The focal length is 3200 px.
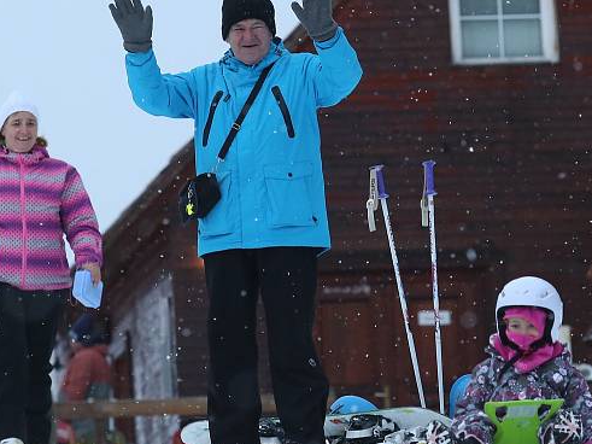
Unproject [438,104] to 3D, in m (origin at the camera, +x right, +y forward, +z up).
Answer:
(1.47, 33.04, 1.22)

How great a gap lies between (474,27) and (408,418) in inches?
710

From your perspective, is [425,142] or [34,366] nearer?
[34,366]

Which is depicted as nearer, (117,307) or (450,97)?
(450,97)

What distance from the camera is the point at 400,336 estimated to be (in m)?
32.3

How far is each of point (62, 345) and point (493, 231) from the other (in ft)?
65.7

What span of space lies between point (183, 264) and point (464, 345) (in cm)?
294

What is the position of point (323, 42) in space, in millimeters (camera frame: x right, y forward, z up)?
(102, 11806, 662)

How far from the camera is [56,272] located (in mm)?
15167

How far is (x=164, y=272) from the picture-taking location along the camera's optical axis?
32932 mm

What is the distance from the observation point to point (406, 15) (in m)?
32.9

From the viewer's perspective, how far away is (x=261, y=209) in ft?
38.5

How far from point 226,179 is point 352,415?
4.11 m

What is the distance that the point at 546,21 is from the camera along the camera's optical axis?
33545 millimetres

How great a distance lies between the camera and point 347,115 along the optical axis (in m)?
32.7

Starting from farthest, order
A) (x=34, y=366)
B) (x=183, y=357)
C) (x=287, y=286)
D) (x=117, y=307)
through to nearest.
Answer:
1. (x=117, y=307)
2. (x=183, y=357)
3. (x=34, y=366)
4. (x=287, y=286)

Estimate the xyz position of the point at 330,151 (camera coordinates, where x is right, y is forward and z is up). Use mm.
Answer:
(356, 32565, 719)

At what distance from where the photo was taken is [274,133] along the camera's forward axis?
11922 millimetres

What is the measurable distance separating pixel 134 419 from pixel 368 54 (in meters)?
11.3

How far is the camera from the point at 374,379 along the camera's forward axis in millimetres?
31970

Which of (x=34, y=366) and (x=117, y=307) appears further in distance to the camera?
(x=117, y=307)

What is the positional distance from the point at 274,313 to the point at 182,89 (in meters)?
1.05

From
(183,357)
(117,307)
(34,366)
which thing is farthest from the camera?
(117,307)
